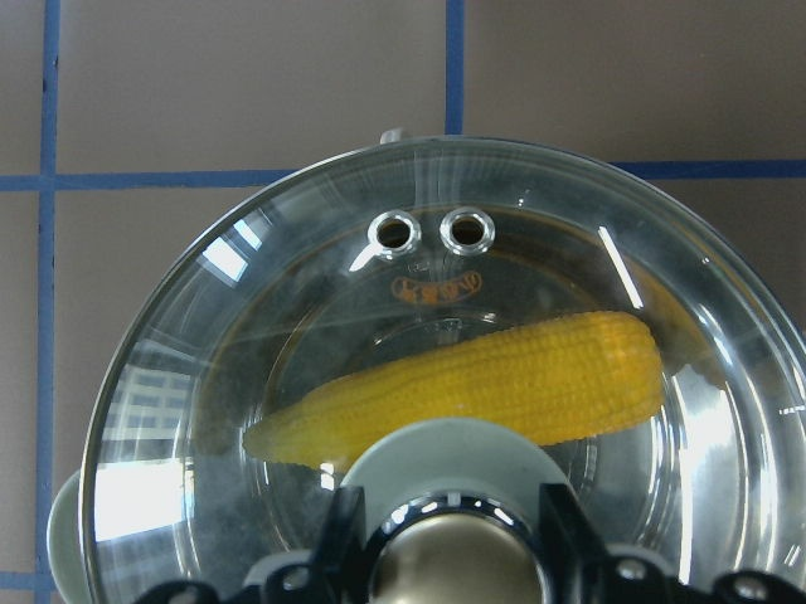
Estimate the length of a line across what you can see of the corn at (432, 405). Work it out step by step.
True span ≈ 17.4 cm
Endpoints: (245, 444), (659, 359)
Apparent span = √((659 - 245)² + (444 - 359)²) = 423 px
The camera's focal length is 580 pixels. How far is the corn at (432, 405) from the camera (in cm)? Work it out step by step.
Distance from the camera = focal length × true span / apparent span = 580 × 17.4 / 423 = 23.9 cm
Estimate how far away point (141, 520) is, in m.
0.203
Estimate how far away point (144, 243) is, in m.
0.342
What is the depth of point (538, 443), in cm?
23.4
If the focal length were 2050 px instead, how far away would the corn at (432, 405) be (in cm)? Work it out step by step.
Distance from the camera = focal length × true span / apparent span = 2050 × 17.4 / 423 = 84.3 cm
